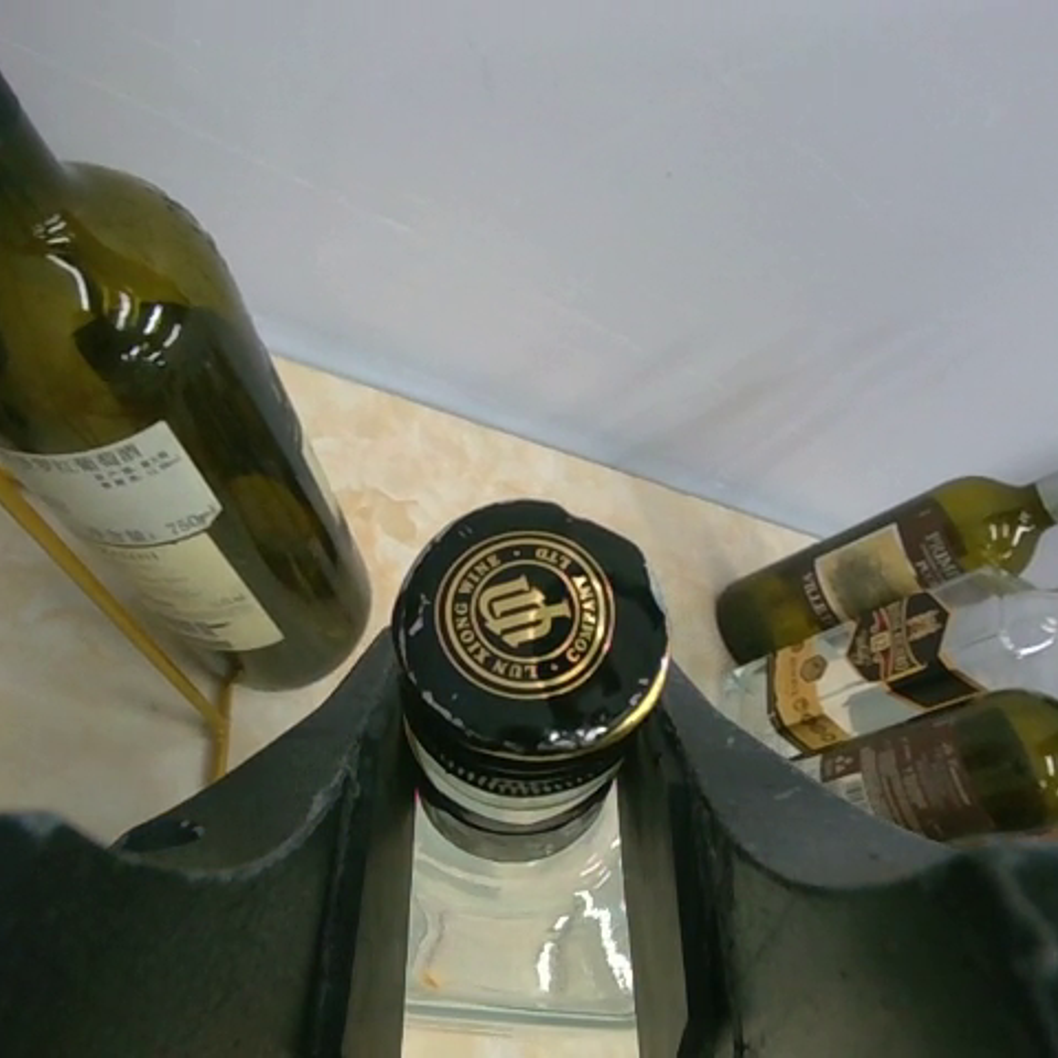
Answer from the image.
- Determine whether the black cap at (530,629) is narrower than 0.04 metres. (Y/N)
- Y
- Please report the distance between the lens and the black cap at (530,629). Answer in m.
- Around 0.102 metres
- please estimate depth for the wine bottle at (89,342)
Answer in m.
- Around 0.211 metres
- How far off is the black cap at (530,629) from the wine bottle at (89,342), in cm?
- Around 15.5 centimetres
